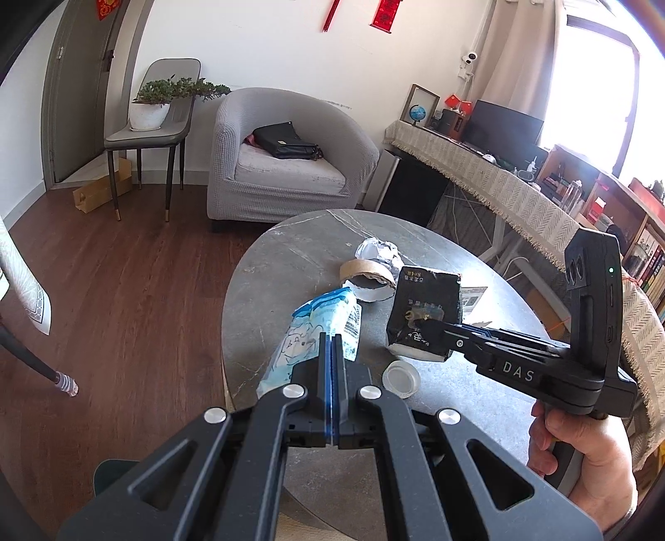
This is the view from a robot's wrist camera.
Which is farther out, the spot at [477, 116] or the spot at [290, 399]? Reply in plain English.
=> The spot at [477, 116], it's more distant.
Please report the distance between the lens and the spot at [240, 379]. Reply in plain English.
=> Estimated at 154 mm.
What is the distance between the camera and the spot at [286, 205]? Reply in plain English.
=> Somewhere near 1051 mm.
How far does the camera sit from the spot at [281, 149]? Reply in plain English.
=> Its depth is about 1036 mm.
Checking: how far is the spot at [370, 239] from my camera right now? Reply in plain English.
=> It's roughly 292 mm from the lens.
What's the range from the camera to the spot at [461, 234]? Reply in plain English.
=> Around 1540 mm.
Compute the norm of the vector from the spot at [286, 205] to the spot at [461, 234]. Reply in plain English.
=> ~1175 mm
